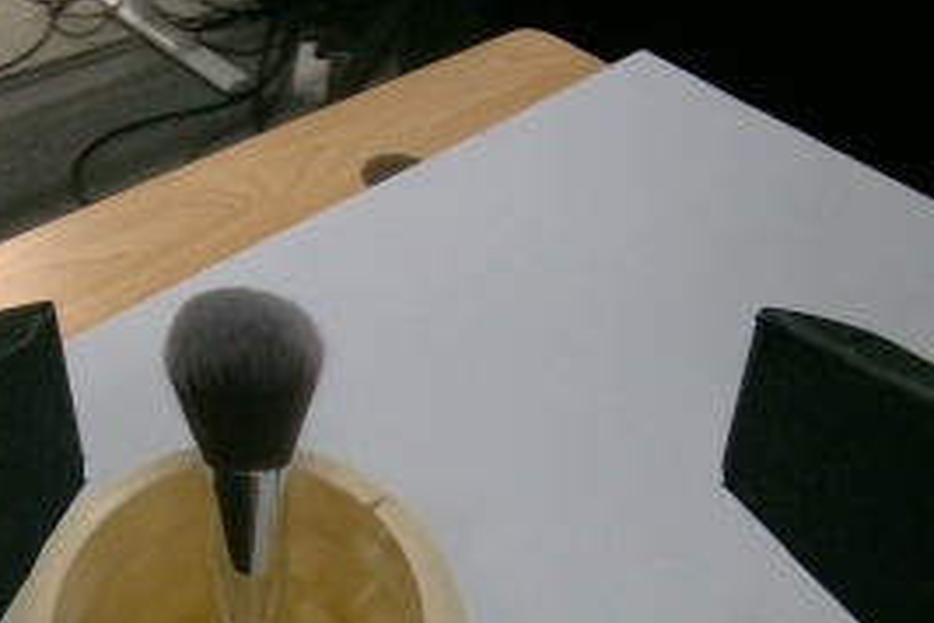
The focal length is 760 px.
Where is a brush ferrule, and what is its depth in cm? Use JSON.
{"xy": [250, 544], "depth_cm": 16.5}
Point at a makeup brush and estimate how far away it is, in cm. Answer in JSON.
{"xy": [243, 348], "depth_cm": 15.6}
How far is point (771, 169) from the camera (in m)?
0.50
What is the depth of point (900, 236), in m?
0.46
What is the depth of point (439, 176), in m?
0.45
